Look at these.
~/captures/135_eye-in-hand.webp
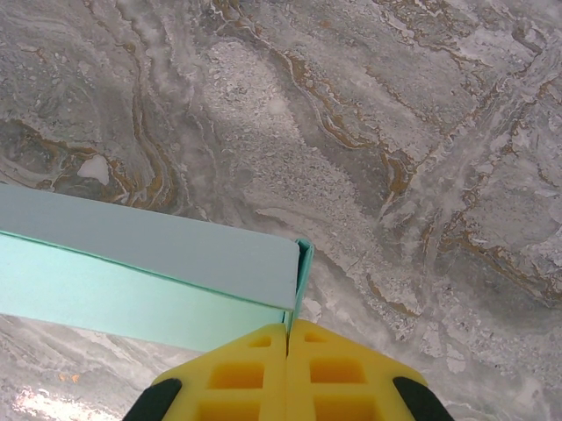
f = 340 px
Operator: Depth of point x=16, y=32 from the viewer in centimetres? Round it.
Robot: The camera sees point x=16, y=32 at a depth of 24 centimetres.
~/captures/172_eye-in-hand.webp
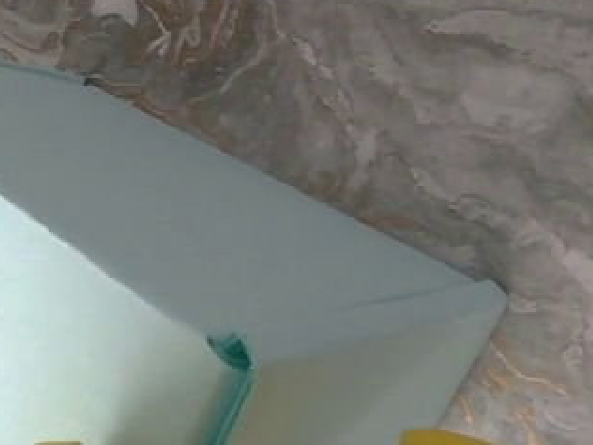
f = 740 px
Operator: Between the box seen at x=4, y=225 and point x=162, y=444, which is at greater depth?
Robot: Comparing how far the box seen at x=4, y=225 and point x=162, y=444 are from the camera, the farther is the box seen at x=4, y=225.
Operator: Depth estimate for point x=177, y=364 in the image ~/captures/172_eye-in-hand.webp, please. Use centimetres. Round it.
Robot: The estimated depth of point x=177, y=364 in the image ~/captures/172_eye-in-hand.webp from the camera is 9 centimetres.
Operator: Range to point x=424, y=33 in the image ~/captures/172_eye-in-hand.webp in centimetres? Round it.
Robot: Along the camera's viewing axis, point x=424, y=33 in the image ~/captures/172_eye-in-hand.webp is 18 centimetres out.
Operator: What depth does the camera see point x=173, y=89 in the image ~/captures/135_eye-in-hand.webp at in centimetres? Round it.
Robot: Judging by eye, point x=173, y=89 in the image ~/captures/135_eye-in-hand.webp is 24 centimetres from the camera.
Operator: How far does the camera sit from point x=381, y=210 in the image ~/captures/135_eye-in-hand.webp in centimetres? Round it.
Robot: Point x=381, y=210 in the image ~/captures/135_eye-in-hand.webp lies at roughly 22 centimetres from the camera.
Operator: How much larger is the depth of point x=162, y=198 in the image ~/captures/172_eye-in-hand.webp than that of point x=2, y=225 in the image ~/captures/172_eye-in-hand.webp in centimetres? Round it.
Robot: From the viewpoint, point x=162, y=198 in the image ~/captures/172_eye-in-hand.webp is farther than point x=2, y=225 in the image ~/captures/172_eye-in-hand.webp by approximately 3 centimetres.
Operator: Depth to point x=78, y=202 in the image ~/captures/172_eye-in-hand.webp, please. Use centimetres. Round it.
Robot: Seen from the camera, point x=78, y=202 in the image ~/captures/172_eye-in-hand.webp lies at a depth of 12 centimetres.
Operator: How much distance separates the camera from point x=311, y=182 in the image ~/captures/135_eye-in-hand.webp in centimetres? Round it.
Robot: The camera is separated from point x=311, y=182 in the image ~/captures/135_eye-in-hand.webp by 23 centimetres.
